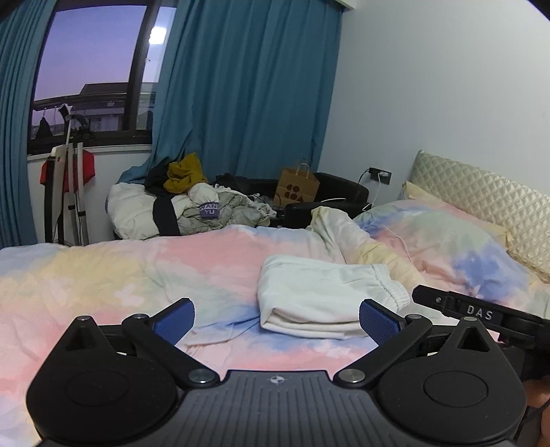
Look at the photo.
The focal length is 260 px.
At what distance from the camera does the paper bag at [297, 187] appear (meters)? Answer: 2.001
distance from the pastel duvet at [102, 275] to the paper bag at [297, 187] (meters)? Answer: 1.634
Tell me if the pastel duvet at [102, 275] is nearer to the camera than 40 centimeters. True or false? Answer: false
